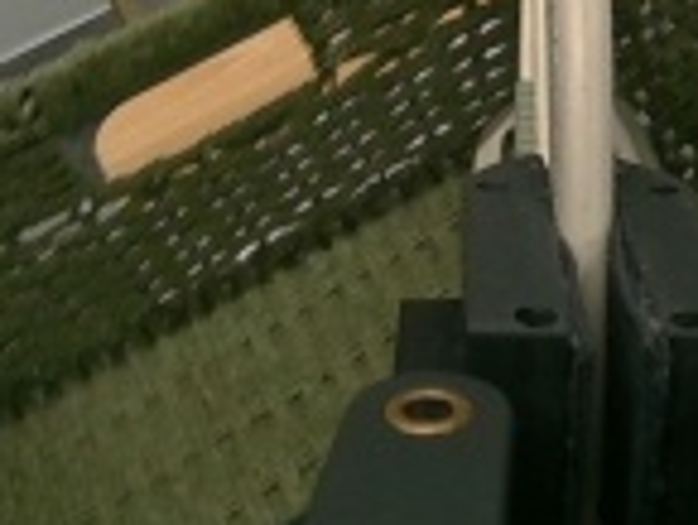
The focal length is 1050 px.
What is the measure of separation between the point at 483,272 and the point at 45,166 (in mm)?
262

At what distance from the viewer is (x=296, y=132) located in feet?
1.182

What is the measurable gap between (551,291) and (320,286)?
11.65 inches

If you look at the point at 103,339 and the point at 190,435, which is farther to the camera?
the point at 103,339

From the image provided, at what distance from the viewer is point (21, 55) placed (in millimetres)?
1478

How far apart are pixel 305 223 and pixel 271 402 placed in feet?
0.231

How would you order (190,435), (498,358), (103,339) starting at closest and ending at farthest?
(498,358) → (190,435) → (103,339)

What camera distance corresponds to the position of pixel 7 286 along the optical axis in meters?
0.352

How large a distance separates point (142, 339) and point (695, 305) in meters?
0.323

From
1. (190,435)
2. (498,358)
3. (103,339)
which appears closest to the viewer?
(498,358)

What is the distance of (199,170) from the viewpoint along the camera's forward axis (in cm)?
35.3

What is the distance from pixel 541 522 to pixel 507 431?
0.015 m

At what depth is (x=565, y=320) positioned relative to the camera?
0.266ft

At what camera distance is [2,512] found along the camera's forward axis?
1.194ft

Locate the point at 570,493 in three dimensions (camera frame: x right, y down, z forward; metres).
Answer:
(0.018, 0.019, 0.084)

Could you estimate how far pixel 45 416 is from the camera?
381mm

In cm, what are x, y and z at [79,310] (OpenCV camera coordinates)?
(-9.1, 1.6, 37.2)

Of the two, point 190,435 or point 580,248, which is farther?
point 190,435

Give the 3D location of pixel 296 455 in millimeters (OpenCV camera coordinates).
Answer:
(-16, 61, 344)

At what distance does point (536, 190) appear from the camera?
0.107 m

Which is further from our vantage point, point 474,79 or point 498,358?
point 474,79

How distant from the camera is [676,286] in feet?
0.276
